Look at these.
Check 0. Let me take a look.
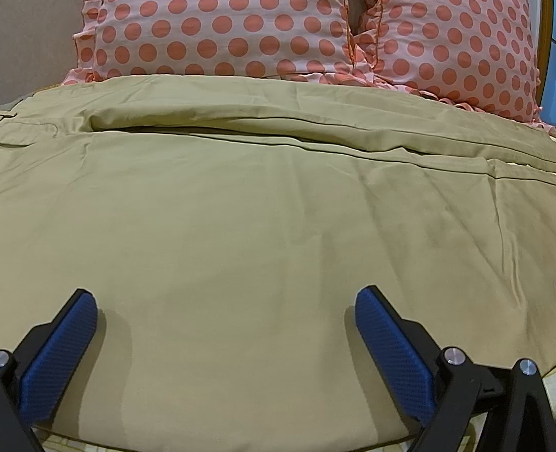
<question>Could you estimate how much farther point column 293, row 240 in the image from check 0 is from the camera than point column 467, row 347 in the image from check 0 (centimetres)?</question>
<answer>About 4.8 cm</answer>
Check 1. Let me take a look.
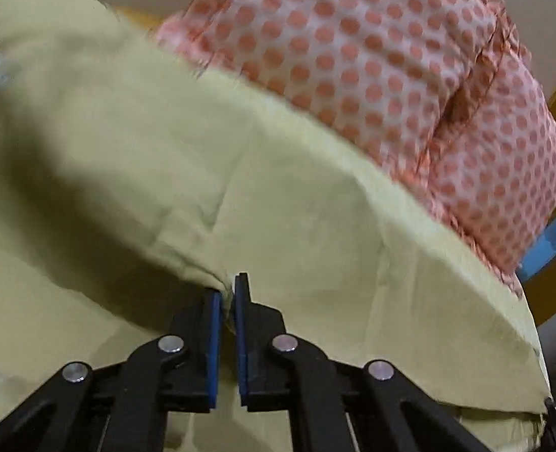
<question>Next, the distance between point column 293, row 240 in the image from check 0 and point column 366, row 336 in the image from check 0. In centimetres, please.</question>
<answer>About 6.6 cm</answer>
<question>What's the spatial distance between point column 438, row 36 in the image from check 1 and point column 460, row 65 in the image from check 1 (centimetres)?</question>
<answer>About 7.4 cm</answer>
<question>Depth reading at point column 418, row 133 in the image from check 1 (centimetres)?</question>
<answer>About 48.2 cm</answer>
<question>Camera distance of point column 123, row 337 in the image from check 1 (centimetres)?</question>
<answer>About 10.3 cm</answer>
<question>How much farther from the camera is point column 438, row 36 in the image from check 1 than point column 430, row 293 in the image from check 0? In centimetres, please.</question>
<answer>26.9 cm</answer>
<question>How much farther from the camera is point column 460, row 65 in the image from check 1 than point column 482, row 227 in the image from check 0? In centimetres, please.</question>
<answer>26.5 cm</answer>
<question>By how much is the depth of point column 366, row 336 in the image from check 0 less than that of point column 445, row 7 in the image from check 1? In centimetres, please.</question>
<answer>26.9 cm</answer>
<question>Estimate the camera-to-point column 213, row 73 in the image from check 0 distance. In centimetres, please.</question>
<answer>About 40.6 cm</answer>
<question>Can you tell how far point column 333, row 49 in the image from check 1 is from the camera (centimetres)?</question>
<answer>About 39.9 cm</answer>
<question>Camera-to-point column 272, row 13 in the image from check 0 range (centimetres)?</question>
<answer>About 37.7 cm</answer>
